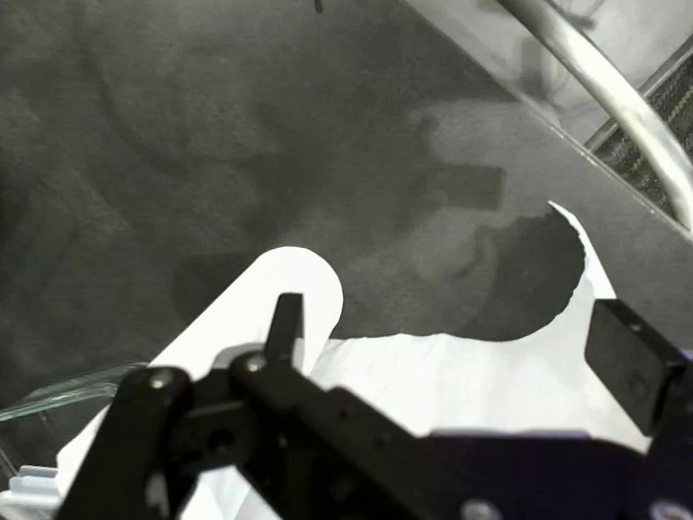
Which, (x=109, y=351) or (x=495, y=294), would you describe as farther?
(x=109, y=351)

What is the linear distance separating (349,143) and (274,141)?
0.053 m

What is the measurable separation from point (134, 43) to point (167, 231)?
133mm

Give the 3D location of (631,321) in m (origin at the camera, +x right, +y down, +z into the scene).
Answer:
(0.075, 0.016, 0.140)

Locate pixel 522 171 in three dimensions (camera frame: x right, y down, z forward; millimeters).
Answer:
(111, -56, 331)

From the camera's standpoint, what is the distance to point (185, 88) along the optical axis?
363 mm

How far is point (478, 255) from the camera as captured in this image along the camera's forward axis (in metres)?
0.357

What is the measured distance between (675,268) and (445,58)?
0.638 feet

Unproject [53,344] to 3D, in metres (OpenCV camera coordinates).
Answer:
(-0.260, 0.075, 0.474)

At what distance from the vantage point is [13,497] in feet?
1.409

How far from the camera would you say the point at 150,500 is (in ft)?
0.259

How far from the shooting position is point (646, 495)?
7.2 centimetres

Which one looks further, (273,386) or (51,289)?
(51,289)

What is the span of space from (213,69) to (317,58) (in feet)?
0.238

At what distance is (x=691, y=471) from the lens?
77 mm

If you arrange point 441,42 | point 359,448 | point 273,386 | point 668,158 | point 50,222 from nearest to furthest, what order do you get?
point 359,448, point 273,386, point 441,42, point 668,158, point 50,222

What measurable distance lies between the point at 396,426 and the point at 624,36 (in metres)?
1.201

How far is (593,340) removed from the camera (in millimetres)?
159

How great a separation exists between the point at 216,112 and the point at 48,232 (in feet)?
0.609

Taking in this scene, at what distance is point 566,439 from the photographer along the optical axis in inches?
3.78

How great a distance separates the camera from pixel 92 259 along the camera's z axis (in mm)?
432

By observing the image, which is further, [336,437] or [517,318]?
[517,318]

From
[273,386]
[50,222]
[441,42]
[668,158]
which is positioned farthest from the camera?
[50,222]
